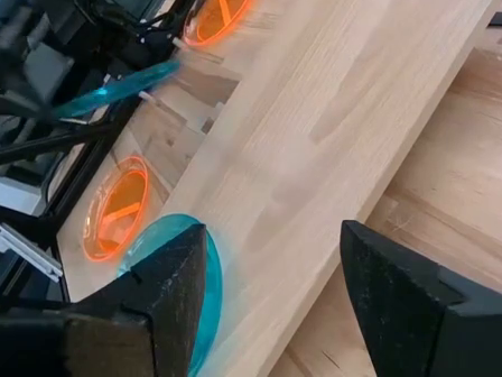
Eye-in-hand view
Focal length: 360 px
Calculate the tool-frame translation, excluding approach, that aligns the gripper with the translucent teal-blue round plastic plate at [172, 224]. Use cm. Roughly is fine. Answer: left 8, then down 11
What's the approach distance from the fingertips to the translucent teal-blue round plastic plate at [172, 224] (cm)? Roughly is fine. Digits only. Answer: 21
